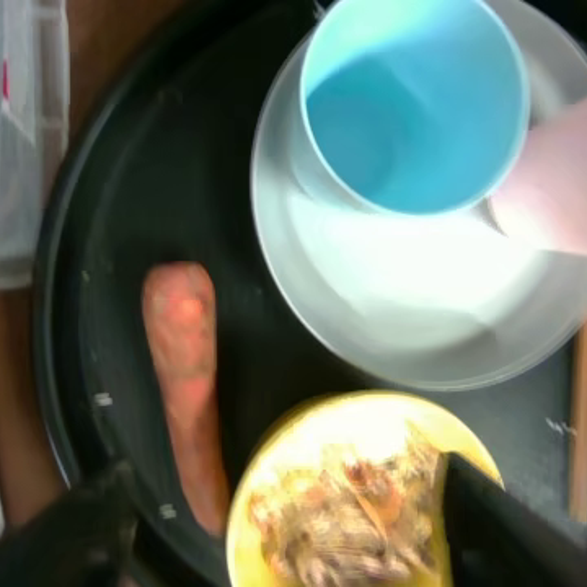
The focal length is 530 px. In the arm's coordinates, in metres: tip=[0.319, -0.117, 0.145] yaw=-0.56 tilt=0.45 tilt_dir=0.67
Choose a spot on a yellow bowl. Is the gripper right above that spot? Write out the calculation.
Yellow bowl: pixel (364, 416)
Where the gripper would land: (232, 355)
Offset right in the picture ~ 0.054 m
Offset up in the picture ~ -0.023 m
Picture right, in the arm's axes = (cos(yaw), sin(yaw)) = (cos(-0.56), sin(-0.56)) = (0.847, -0.531)
Picture up, in the arm's axes = (-sin(yaw), cos(yaw)) = (0.531, 0.847)
Move = offset right * picture right + offset up * picture up = 0.054 * (0.847, -0.531) + (-0.023) * (0.531, 0.847) = (0.034, -0.048) m
Goal = tip + move = (0.319, -0.117) + (0.034, -0.048) = (0.353, -0.165) m
Length of the move = sqrt(0.034**2 + (-0.048)**2) = 0.059 m
Lined up (within 0.02 m)? 0.059 >= 0.02, so no
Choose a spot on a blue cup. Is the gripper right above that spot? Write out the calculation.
Blue cup: pixel (411, 83)
Where the gripper would land: (232, 355)
Offset right in the picture ~ 0.070 m
Offset up in the picture ~ 0.117 m
Picture right, in the arm's axes = (cos(yaw), sin(yaw)) = (cos(-0.56), sin(-0.56)) = (0.847, -0.531)
Picture up, in the arm's axes = (-sin(yaw), cos(yaw)) = (0.531, 0.847)
Move = offset right * picture right + offset up * picture up = 0.070 * (0.847, -0.531) + 0.117 * (0.531, 0.847) = (0.121, 0.062) m
Goal = tip + move = (0.319, -0.117) + (0.121, 0.062) = (0.440, -0.055) m
Length of the move = sqrt(0.121**2 + 0.062**2) = 0.136 m
Lined up (within 0.02 m)? 0.136 >= 0.02, so no
